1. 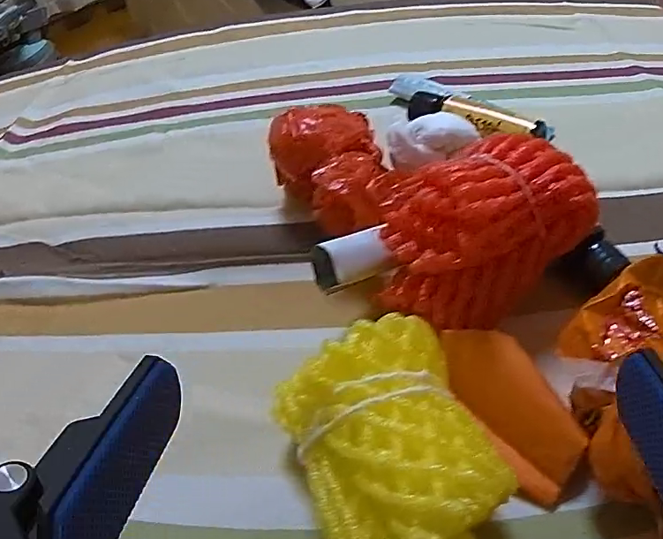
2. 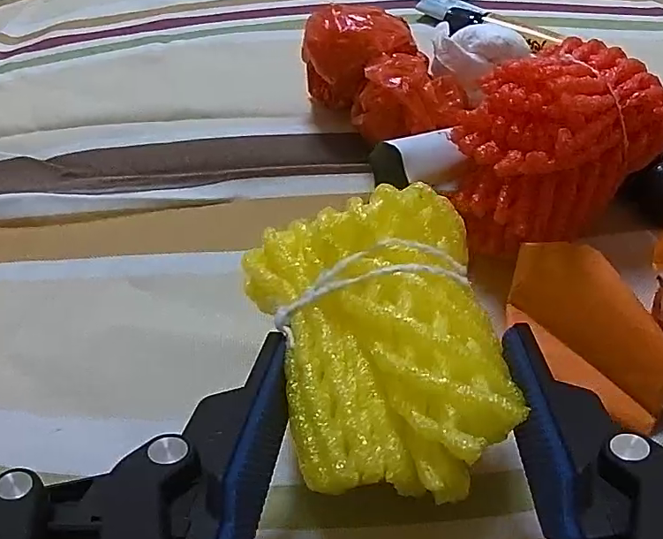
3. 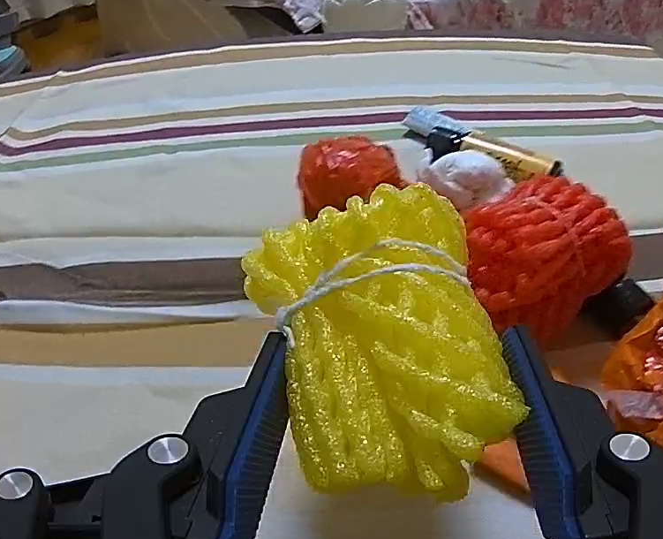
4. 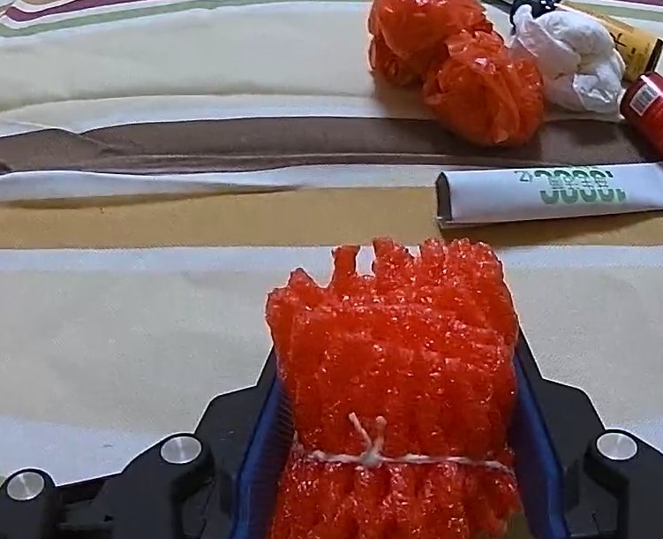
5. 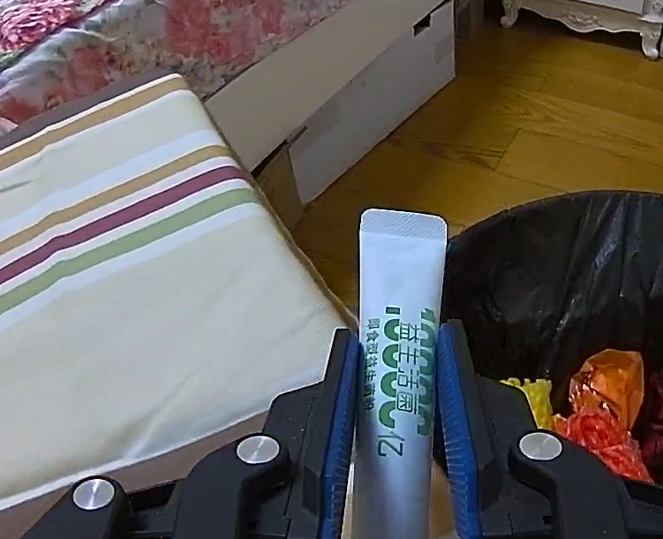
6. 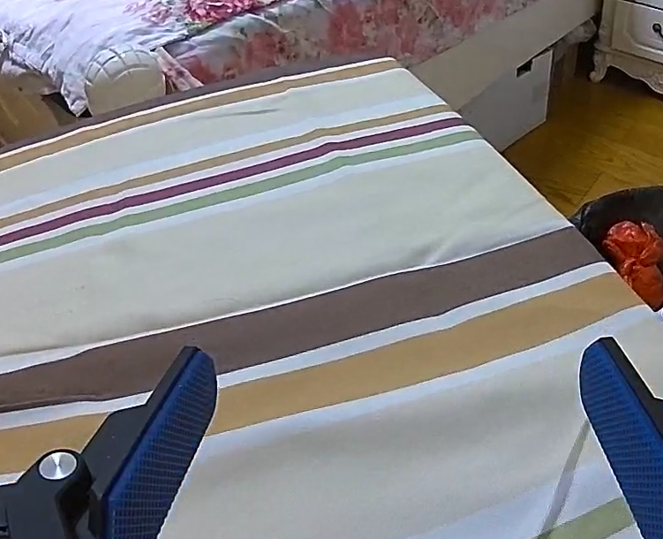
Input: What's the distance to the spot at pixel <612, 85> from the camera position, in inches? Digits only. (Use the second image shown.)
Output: 5.3
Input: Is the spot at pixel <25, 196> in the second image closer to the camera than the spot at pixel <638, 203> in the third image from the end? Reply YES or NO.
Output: NO
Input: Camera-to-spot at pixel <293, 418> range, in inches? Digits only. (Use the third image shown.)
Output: 4.1
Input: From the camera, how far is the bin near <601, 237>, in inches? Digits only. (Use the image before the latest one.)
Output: 11.9
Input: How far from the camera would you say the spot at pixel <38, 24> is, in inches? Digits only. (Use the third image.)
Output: 89.8
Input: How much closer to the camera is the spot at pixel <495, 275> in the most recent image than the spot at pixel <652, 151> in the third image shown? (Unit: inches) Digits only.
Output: 1.6
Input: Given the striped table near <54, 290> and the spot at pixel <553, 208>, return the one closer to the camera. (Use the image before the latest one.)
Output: striped table near <54, 290>
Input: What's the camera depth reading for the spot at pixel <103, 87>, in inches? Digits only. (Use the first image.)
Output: 14.6
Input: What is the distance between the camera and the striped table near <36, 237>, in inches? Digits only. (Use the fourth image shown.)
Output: 6.6
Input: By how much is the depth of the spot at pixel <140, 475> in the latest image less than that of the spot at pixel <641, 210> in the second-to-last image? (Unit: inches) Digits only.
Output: 8.4
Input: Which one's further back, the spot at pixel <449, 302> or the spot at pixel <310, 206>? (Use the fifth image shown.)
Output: spot at pixel <310, 206>
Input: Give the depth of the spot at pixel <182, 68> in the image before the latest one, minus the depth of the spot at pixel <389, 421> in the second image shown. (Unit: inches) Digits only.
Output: 22.4
